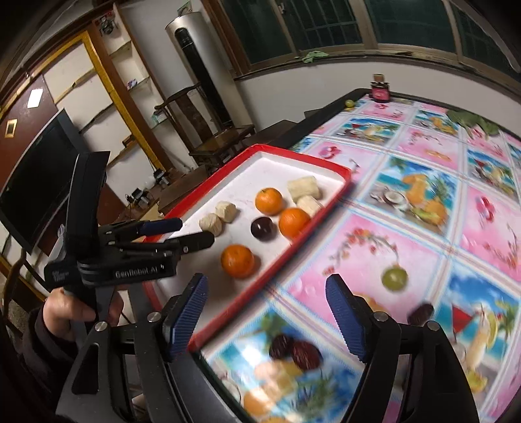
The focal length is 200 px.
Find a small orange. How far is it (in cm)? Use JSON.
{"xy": [237, 261], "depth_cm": 20.5}
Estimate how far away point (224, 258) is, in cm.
21.1
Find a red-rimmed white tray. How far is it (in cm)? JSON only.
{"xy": [339, 192], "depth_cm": 23.0}
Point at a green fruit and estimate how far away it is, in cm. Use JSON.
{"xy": [394, 277], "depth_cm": 15.0}
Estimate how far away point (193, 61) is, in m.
1.22
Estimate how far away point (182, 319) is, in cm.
7.6
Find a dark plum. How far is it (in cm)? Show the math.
Location: (262, 228)
Edges: (255, 237), (272, 220)
Span in pixels = √((272 − 255)² + (237 − 220)²) = 24 px
True span ≈ 2.8 cm
Depth = focal length × true span / span in pixels = 200 × 2.8 / 24 = 23.3 cm
